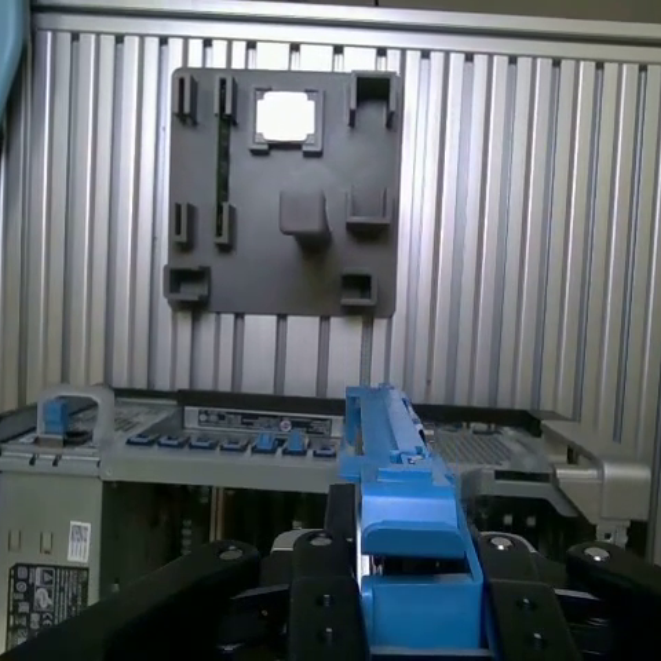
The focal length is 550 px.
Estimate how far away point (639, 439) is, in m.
0.505
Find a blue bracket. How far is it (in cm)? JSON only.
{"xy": [411, 512], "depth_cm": 11.1}
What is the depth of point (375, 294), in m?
0.457
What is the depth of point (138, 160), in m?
0.491
